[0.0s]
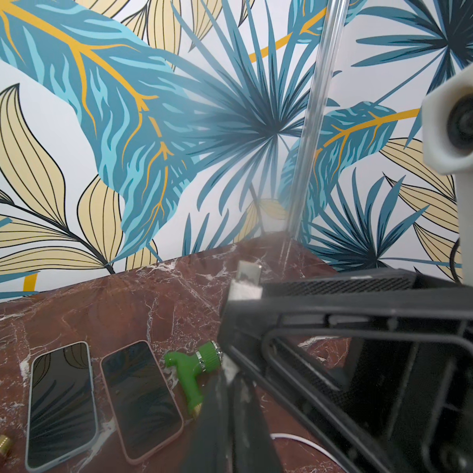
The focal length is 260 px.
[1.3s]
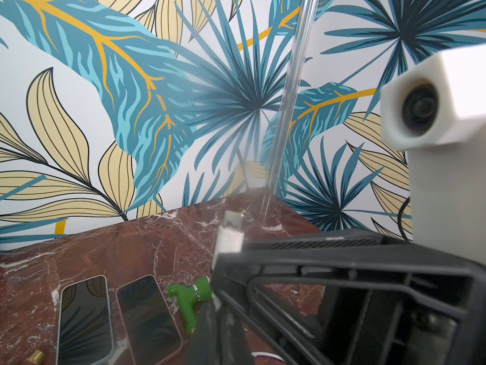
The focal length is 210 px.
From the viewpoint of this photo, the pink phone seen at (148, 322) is 359 mm away.
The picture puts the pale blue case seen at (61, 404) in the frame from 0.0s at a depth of 344 mm.
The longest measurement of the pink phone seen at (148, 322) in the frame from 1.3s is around 146 mm.
